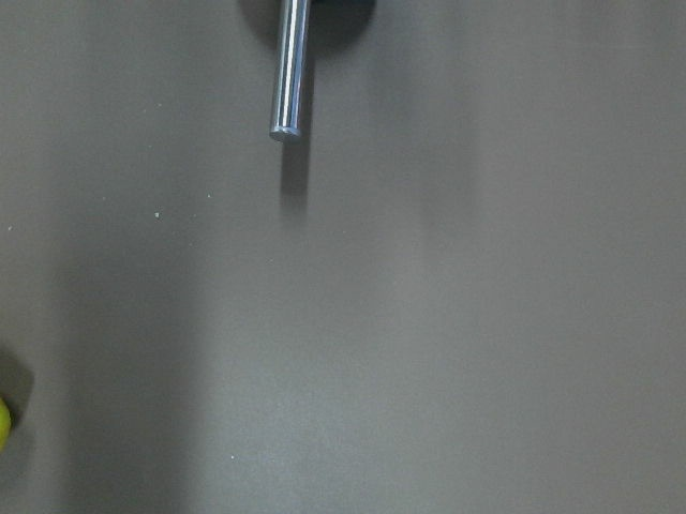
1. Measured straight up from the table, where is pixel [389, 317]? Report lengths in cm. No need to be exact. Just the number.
0
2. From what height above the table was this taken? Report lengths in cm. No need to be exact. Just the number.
34
